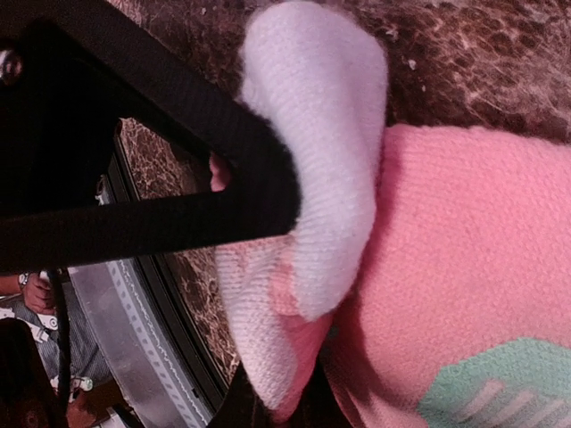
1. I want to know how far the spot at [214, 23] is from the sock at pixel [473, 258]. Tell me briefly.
About 107mm, straight-line.
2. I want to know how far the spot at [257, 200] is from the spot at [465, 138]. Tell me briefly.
About 41mm, straight-line.
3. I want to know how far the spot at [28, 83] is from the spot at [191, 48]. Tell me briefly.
About 77mm, straight-line.
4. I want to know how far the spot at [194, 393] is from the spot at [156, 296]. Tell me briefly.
About 78mm, straight-line.
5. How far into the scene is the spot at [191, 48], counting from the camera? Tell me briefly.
105mm.
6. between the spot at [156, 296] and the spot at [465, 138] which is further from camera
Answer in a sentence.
The spot at [156, 296] is the farther one.
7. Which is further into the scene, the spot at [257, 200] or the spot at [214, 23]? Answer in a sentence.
The farther one is the spot at [214, 23].
